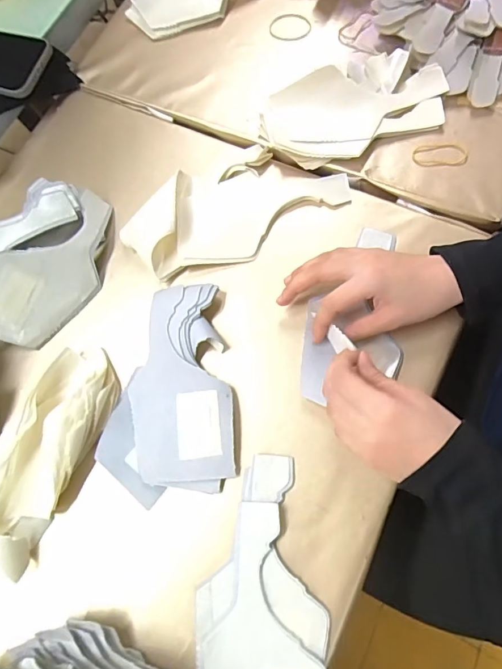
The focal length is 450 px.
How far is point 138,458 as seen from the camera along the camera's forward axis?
1.343 ft

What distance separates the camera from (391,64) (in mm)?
453

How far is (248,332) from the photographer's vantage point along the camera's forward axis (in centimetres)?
43.3

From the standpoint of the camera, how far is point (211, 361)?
433 millimetres

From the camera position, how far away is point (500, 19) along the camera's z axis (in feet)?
1.367

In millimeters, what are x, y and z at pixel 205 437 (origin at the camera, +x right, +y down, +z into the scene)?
(-38, 86, 399)

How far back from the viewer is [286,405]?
1.343ft

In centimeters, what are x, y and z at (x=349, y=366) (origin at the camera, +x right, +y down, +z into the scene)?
(7.4, 2.3, 33.9)

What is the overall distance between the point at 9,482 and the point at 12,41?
1.580 ft

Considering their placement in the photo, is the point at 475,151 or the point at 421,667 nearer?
the point at 475,151

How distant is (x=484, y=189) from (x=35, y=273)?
1.457ft

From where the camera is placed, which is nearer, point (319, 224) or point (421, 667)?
point (319, 224)

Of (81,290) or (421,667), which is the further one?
(421,667)

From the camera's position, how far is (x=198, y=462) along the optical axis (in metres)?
0.395

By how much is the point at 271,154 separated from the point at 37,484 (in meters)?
0.385

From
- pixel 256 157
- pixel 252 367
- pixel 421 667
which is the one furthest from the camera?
pixel 421 667

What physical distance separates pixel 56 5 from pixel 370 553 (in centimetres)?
69.9

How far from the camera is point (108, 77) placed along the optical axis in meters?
0.530

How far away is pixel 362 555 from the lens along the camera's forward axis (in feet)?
1.239

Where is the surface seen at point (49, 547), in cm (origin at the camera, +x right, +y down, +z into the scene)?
(-17.1, 17.9, 41.2)

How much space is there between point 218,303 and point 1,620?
0.317 meters

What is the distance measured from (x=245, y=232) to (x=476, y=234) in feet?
0.743

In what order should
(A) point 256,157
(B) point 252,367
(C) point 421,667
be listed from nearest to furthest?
(B) point 252,367 → (A) point 256,157 → (C) point 421,667
